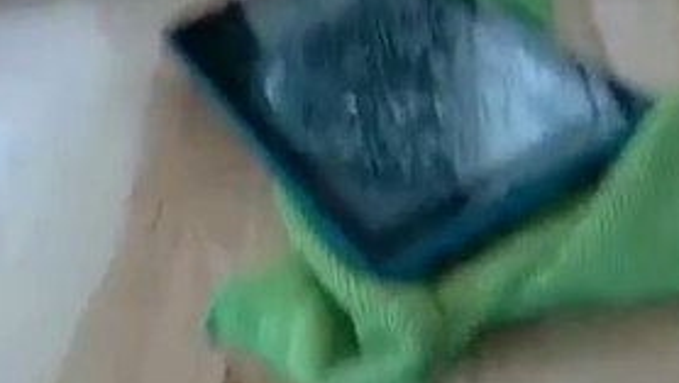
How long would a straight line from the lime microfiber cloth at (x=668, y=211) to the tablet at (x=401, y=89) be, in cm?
approximately 10.4 cm
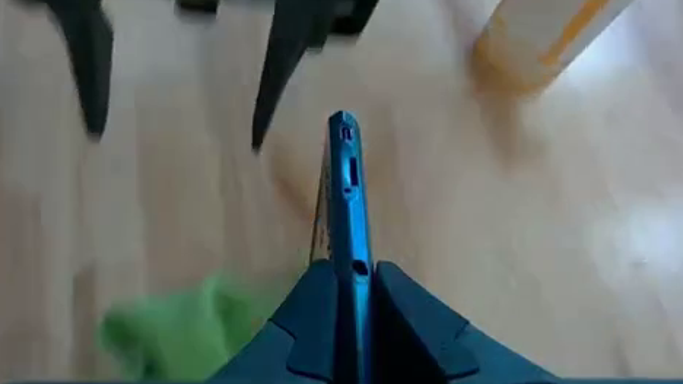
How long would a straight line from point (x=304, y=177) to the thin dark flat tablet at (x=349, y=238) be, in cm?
approximately 25.2 cm
